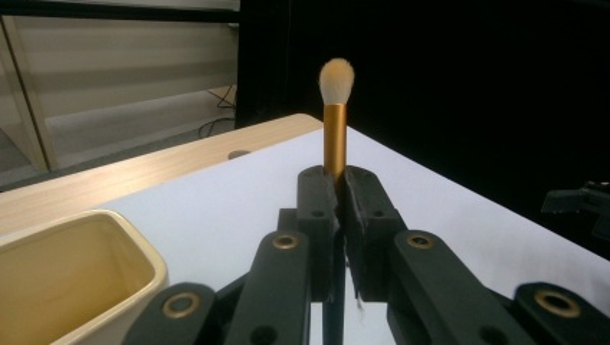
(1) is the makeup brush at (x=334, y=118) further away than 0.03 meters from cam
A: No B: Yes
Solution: B: Yes
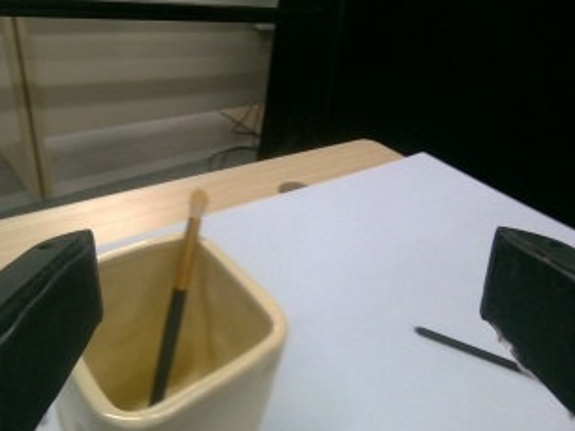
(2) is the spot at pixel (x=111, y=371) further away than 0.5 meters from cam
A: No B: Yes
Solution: A: No
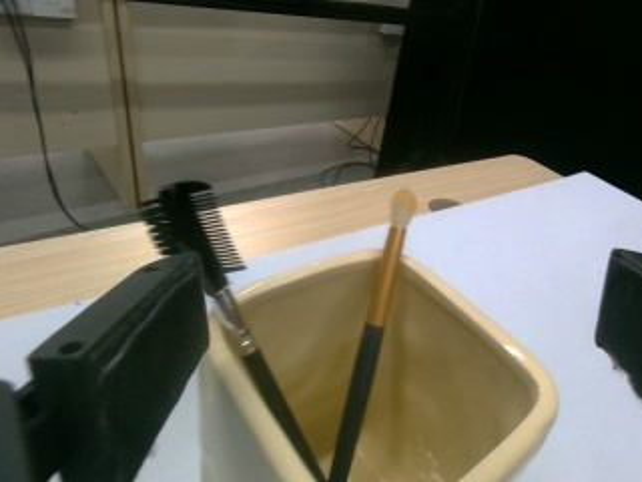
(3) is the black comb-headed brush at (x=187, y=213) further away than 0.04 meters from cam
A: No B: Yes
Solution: B: Yes
